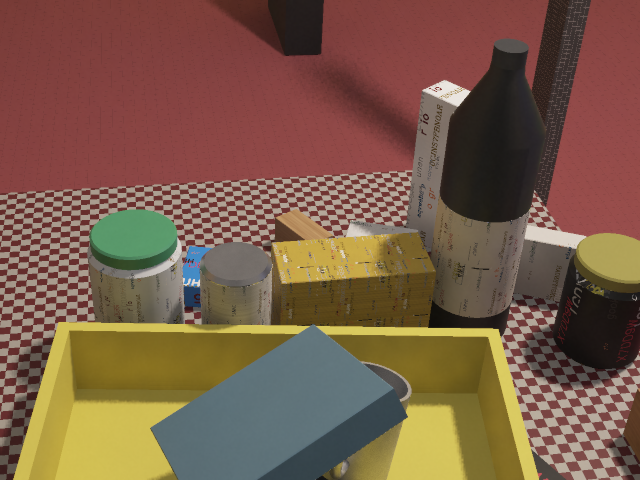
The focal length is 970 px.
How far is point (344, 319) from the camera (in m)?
0.938
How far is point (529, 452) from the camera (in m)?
0.774
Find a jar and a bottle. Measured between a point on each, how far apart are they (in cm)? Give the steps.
Jar: at (136, 269), depth ≈ 86.4 cm
Bottle: at (486, 195), depth ≈ 88.2 cm
Offset in the image plane ≈ 32.1 cm
Depth offset = 88.2 - 86.4 = 1.8 cm
Total distance = √(offset in the image plane² + depth offset²) = √(32.1² + 1.8²) = 32.2 cm
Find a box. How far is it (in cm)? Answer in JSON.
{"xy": [352, 282], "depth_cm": 91.3}
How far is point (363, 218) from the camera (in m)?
1.169
